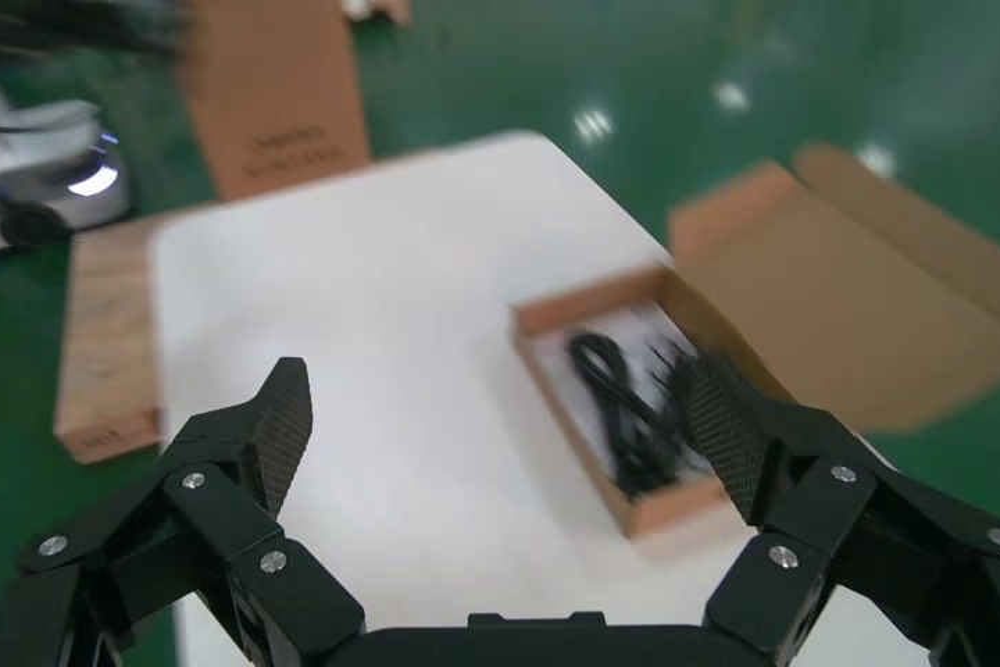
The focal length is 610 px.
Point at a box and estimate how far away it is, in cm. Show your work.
Position in the image: (270, 68)
Opposite edges: (187, 106), (356, 72)
Apparent size = √((356 − 187)² + (106 − 72)²) = 172 px
Real size ≈ 39.8 cm
Depth = focal length × real size / apparent size = 610 × 39.8 / 172 = 141.2 cm
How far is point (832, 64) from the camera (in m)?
2.538
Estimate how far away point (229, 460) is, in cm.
10.6
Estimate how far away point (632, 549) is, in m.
0.485
